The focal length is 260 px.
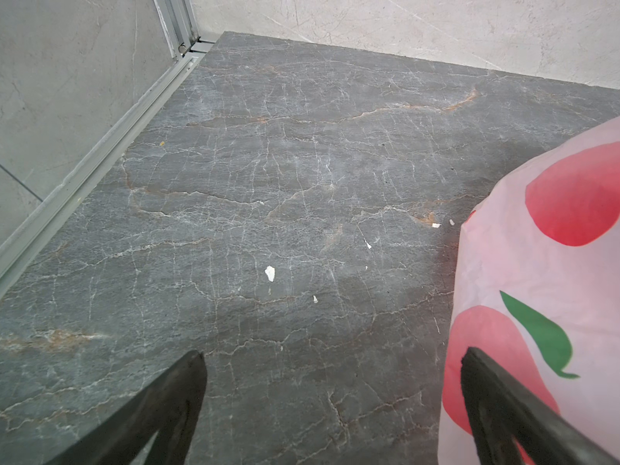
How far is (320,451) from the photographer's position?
0.129 m

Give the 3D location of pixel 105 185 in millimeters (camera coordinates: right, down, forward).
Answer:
(-157, -35, 217)

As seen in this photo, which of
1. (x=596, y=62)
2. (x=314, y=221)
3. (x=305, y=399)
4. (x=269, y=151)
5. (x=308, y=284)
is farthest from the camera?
(x=596, y=62)

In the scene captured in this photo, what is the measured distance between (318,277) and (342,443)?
8.2cm

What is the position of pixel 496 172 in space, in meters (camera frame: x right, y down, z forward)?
(0.177, -0.053, 0.227)

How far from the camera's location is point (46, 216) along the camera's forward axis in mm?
267

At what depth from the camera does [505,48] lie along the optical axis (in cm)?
33.2

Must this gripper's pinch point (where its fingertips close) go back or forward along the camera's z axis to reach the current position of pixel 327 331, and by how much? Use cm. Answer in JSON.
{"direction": "forward", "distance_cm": 6.2}

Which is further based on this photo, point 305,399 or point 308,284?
point 308,284

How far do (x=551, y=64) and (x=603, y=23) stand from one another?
6.0 cm

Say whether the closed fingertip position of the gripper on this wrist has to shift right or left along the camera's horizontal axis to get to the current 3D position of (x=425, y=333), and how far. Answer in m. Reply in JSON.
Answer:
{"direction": "right", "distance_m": 0.063}

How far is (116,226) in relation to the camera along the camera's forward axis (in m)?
0.197

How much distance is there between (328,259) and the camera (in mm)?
182

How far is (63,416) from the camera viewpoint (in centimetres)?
14.1

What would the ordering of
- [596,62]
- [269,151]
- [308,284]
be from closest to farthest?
[308,284] < [269,151] < [596,62]

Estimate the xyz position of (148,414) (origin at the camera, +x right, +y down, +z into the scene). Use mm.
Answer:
(-41, 43, 73)

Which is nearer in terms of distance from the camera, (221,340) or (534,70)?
(221,340)

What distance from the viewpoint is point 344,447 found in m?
0.130

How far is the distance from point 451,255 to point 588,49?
39.9 centimetres

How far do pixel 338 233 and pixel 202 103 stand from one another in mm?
199

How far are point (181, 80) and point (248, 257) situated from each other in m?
0.232

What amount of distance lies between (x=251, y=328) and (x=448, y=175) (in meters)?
0.200

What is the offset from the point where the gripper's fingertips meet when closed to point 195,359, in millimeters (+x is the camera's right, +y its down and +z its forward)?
(-47, -6, 1)

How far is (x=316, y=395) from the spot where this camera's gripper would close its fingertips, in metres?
0.056

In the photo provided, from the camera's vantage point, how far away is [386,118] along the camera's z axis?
0.266 meters

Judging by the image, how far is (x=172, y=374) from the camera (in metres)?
0.087

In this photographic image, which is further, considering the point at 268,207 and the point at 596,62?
the point at 596,62
